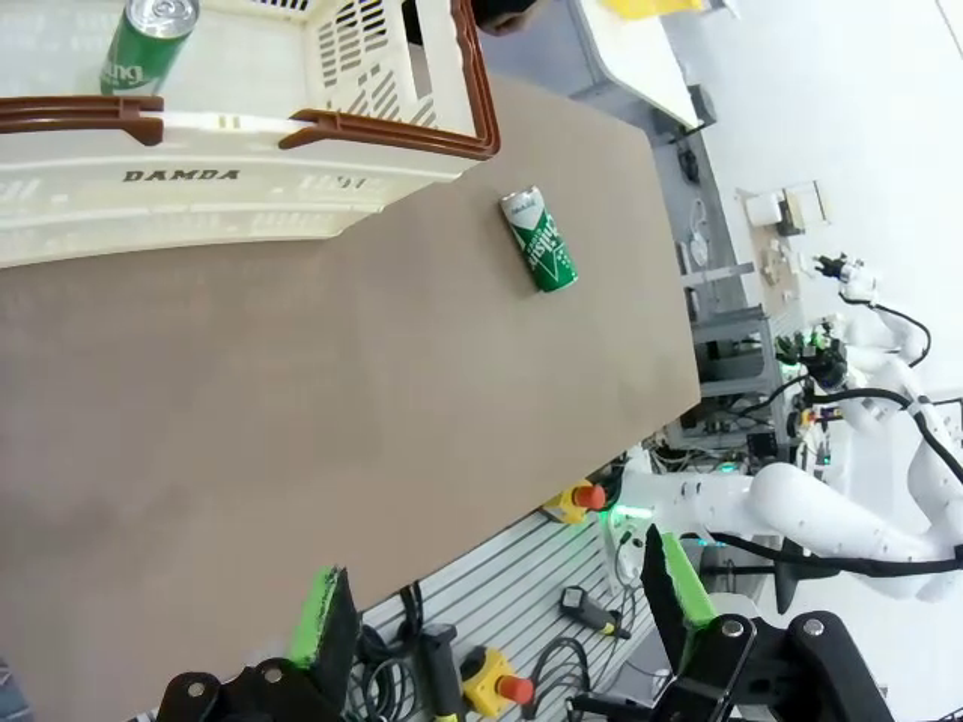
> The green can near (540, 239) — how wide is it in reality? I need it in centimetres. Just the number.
6
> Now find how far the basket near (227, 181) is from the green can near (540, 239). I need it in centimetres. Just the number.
49
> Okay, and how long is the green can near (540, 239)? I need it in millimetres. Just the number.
149
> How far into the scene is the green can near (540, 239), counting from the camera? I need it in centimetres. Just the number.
72
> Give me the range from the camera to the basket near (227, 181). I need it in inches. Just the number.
11
